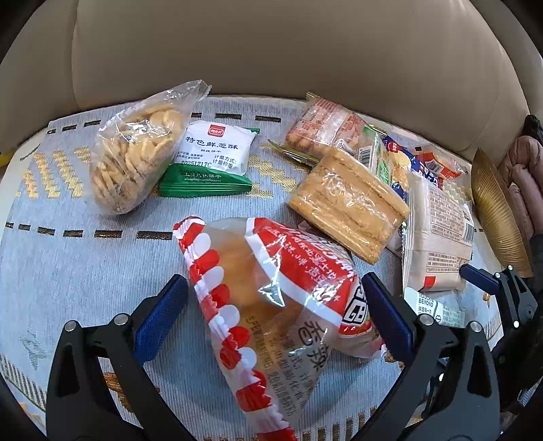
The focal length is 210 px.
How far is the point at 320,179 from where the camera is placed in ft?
0.417

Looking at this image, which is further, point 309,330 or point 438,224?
point 438,224

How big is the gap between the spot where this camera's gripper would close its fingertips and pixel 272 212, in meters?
0.049

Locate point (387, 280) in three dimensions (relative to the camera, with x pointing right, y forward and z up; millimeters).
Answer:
(98, 150, -52)

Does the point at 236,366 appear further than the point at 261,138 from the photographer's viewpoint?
No

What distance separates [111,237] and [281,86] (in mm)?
235

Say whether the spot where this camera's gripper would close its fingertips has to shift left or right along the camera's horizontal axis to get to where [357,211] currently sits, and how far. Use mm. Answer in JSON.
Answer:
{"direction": "right", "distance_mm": 54}

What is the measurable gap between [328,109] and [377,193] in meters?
0.105

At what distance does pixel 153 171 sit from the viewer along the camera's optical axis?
0.110 m

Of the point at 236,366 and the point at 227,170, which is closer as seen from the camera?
the point at 236,366

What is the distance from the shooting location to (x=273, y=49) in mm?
172

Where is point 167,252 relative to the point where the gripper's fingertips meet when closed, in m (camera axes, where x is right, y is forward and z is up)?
(-0.073, 0.004, 0.011)

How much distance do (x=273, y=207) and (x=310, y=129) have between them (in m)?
0.076

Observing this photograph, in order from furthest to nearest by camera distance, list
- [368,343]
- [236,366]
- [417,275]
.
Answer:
1. [417,275]
2. [368,343]
3. [236,366]

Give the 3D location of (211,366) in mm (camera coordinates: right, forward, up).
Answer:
(-38, 105, -94)

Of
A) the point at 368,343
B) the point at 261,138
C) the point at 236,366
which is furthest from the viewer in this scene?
the point at 261,138

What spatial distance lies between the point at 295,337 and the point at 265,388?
0.025 meters

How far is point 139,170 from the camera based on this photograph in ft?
0.332

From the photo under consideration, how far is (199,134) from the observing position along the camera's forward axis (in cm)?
15.4

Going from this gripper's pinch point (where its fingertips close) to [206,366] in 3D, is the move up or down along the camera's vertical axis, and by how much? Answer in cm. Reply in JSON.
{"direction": "down", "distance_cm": 5.9}

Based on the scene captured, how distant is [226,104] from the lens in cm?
20.0

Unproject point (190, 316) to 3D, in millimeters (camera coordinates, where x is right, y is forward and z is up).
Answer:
(-52, 119, -63)

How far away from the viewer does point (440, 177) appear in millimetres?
206

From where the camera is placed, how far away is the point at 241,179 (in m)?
0.154

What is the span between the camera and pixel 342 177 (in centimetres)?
12.5

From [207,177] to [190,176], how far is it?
0.014 metres
